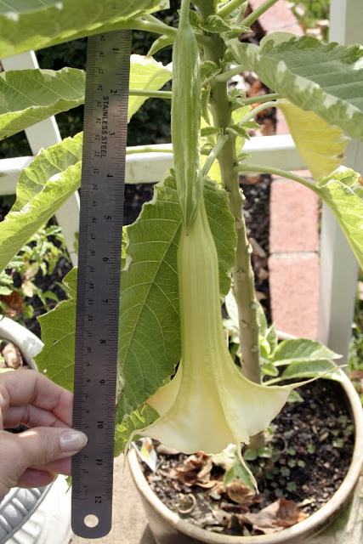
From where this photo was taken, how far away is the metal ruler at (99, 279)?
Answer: Roughly 56.6 cm.
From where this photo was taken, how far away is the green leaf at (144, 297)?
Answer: Roughly 58.9 cm.
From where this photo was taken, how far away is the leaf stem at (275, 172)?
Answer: Roughly 64.6 cm.
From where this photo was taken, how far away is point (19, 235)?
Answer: Roughly 60.0 cm.
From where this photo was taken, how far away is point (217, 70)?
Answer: Roughly 55.8 cm.
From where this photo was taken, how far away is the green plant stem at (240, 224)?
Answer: Roughly 65.3 cm.
